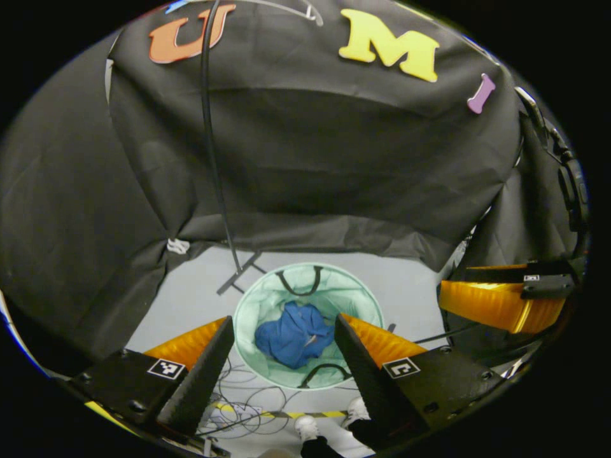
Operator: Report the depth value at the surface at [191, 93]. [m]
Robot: 0.41 m
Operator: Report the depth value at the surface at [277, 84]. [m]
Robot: 0.42 m
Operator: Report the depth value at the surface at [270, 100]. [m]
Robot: 0.46 m
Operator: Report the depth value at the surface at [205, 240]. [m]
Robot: 0.93 m
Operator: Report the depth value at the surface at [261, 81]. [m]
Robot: 0.41 m
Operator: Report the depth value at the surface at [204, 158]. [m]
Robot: 0.62 m
